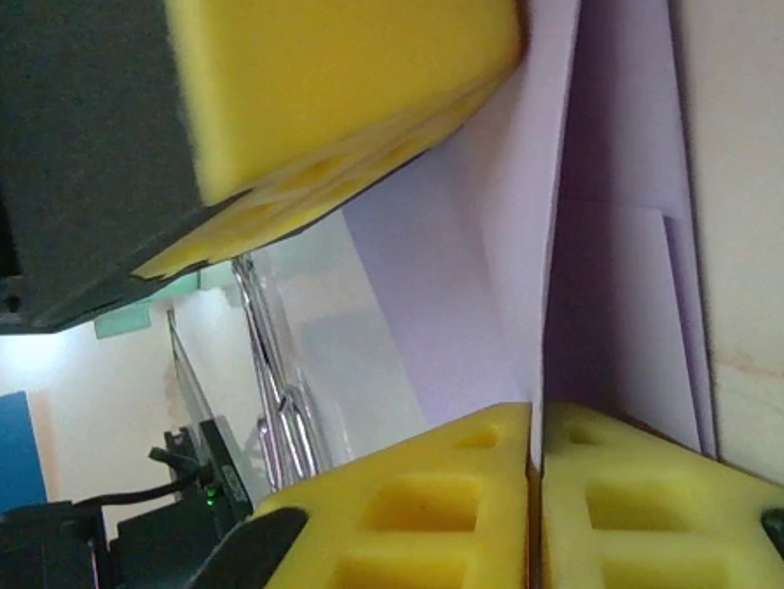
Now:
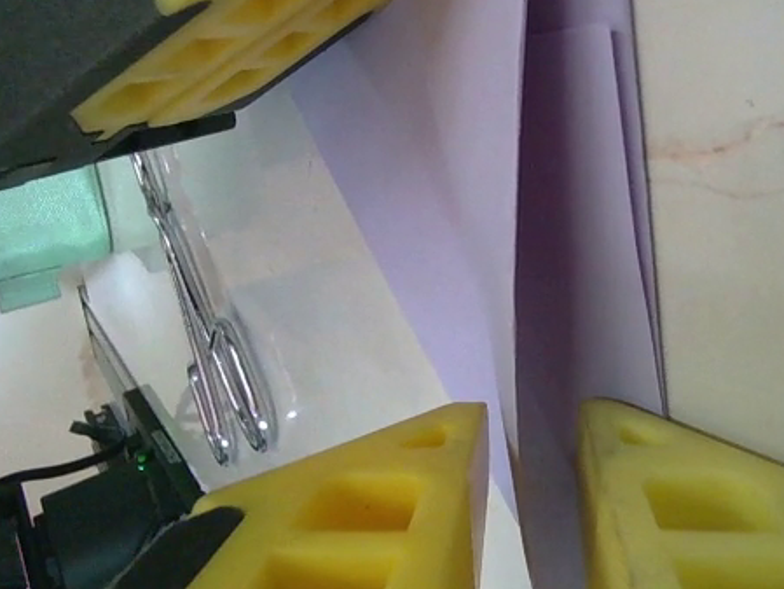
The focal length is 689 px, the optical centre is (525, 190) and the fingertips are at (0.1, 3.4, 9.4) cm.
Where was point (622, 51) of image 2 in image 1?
[680, 240]
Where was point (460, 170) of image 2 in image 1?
[504, 302]
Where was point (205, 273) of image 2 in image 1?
[279, 332]
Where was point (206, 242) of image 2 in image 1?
[283, 298]
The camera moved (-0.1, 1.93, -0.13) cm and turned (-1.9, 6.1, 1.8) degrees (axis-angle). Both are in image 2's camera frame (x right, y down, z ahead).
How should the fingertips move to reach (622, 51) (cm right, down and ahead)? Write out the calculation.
In image 1: (680, 240)
Lens distortion: small
Without the rotation = (680, 240) rotated by (1.9, -6.1, -1.8) degrees = (605, 213)
Shift in y = 213 − 51 = 162 px
Pixels from centre = 213 − 190 = 23 px
Depth = (focal length × move down − pixels from centre × move ahead) / shift = (689 × 1.93 − 23 × (-0.13)) / 162 = (1329.77 − (-2.99)) / 162 = 1332.76 / 162 = 8.2 cm
Right of the camera = (x − centre x) × depth / focal length = (622 − 525) × 8.2 / 689 = 1.2 cm
Down from the camera = (y − centre y) × depth / focal length = (51 − 190) × 8.2 / 689 = -1.7 cm
Offset = (right, down, depth) − fingertips = (1.2, -1.7, 8.2) − (0.1, 3.4, 9.4) = (1.1, -5.1, -1.2) cm
Is that point where the fingertips would close? no
